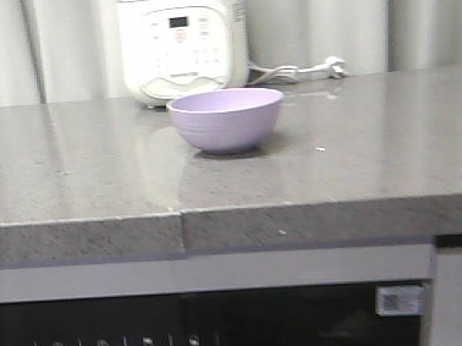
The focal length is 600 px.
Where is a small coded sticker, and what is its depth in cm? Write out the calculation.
Pixel: (402, 300)
Endpoints: (377, 300), (422, 300)
Apparent span = 422 − 377 = 45 px
Real span ≈ 4.2 cm
Depth = focal length × real span ÷ apparent span = 600 × 4.2 ÷ 45 = 56.0 cm
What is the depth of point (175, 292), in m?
0.595
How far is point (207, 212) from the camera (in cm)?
54.6
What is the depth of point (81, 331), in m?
0.623
